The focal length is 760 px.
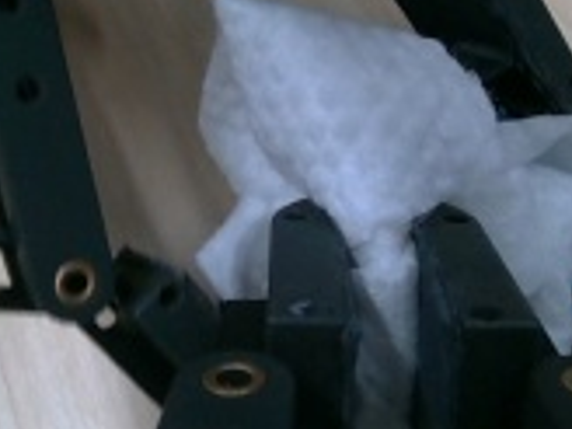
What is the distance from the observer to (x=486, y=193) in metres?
0.087

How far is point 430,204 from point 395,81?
0.014m

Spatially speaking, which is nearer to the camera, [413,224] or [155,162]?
[413,224]

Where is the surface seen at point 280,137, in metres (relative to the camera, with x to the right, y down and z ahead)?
(-0.001, -0.008, 0.084)

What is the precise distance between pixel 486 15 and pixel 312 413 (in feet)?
0.271

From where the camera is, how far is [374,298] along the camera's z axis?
3.10 inches

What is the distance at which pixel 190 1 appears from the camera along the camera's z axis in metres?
0.190

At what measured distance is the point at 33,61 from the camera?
0.285ft

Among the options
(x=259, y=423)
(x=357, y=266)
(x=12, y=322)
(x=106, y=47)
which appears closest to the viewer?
(x=259, y=423)

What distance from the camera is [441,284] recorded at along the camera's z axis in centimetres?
7.1

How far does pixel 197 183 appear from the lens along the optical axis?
0.163 m

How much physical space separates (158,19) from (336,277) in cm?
13.2

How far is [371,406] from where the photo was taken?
0.082 m

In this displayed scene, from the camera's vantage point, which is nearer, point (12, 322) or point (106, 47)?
point (12, 322)

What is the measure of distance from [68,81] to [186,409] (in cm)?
4.5

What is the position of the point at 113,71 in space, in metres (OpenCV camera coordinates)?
(-0.041, -0.034, 0.181)

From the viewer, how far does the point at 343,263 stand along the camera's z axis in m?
0.076

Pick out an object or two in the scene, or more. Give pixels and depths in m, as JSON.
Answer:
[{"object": "crumpled white wipe", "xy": [374, 151], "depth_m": 0.079}]
